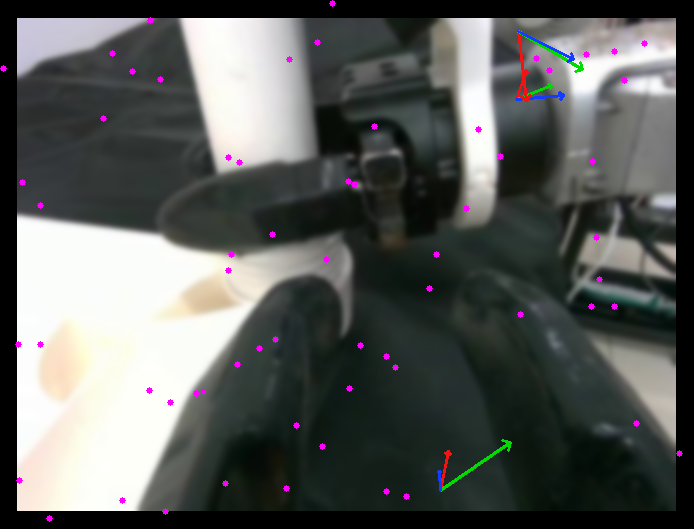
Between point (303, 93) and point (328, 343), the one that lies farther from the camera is point (303, 93).
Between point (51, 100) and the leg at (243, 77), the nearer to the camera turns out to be the leg at (243, 77).
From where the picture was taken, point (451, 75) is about 0.124 meters away.
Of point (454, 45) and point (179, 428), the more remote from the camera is point (454, 45).
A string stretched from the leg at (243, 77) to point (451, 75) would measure 0.058 meters.
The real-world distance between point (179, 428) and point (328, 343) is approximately 0.041 meters.
